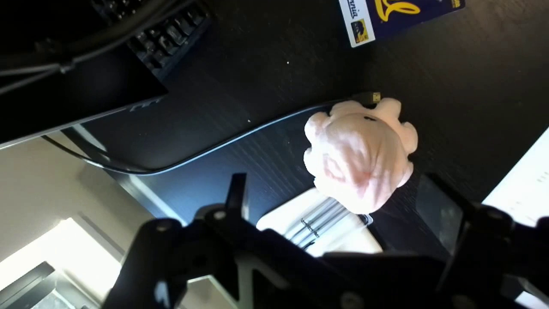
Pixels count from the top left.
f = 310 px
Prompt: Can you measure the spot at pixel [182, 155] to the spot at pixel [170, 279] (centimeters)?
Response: approx. 47.7 centimeters

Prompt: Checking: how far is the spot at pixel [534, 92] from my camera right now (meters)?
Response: approx. 0.380 meters

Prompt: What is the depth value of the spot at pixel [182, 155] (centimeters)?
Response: approx. 55.3 centimeters

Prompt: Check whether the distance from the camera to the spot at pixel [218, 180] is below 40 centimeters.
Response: no

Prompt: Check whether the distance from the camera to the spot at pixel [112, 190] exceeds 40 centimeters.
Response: yes

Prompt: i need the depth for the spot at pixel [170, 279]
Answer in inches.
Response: approx. 3.8 inches

